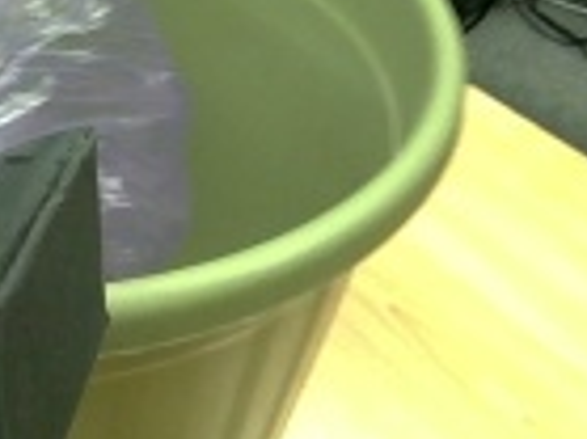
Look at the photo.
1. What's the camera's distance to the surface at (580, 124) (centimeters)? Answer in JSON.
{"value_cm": 171.6}
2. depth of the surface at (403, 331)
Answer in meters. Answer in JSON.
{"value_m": 0.420}
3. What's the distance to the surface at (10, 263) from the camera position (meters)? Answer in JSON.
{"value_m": 0.073}
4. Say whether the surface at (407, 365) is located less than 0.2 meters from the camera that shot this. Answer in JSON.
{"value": false}
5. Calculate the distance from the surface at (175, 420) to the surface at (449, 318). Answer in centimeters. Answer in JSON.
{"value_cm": 24.6}
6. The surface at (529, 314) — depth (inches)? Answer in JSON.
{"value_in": 17.3}
